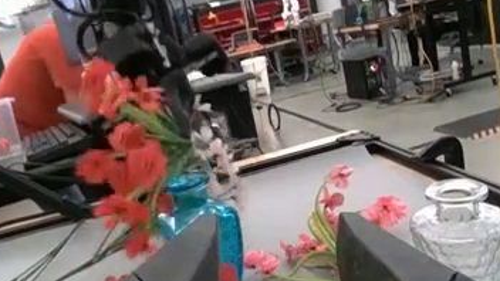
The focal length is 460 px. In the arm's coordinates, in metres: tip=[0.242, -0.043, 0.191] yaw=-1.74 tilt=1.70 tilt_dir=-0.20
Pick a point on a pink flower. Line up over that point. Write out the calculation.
Pink flower: pixel (388, 210)
Going straight down, the gripper lands: below the image
Gap right in the image ≈ 0.129 m
Gap up in the image ≈ 0.375 m
Image right, in the arm's axes = (cos(yaw), sin(yaw)) = (cos(-1.74), sin(-1.74)) = (-0.168, -0.986)
Image up, in the arm's axes = (-sin(yaw), cos(yaw)) = (0.986, -0.168)
Move = gap right × image right + gap up × image up = 0.129 × (-0.168, -0.986) + 0.375 × (0.986, -0.168) = (0.348, -0.190) m
New position = tip + move = (0.242, -0.043) + (0.348, -0.190) = (0.590, -0.233) m
Length of the move = √(0.348² + (-0.190)²) = 0.396 m
Already lined up (within 0.02 m)? 0.396 ≥ 0.02, so no
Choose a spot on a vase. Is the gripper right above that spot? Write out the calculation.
Vase: pixel (460, 226)
Going straight down, the gripper lands: below the image
Gap right in the image ≈ 0.140 m
Gap up in the image ≈ 0.224 m
Image right, in the arm's axes = (cos(yaw), sin(yaw)) = (cos(-1.74), sin(-1.74)) = (-0.168, -0.986)
Image up, in the arm's axes = (-sin(yaw), cos(yaw)) = (0.986, -0.168)
Move = gap right × image right + gap up × image up = 0.140 × (-0.168, -0.986) + 0.224 × (0.986, -0.168) = (0.197, -0.176) m
New position = tip + move = (0.242, -0.043) + (0.197, -0.176) = (0.439, -0.219) m
Length of the move = √(0.197² + (-0.176)²) = 0.264 m
Lined up (within 0.02 m)? 0.264 ≥ 0.02, so no
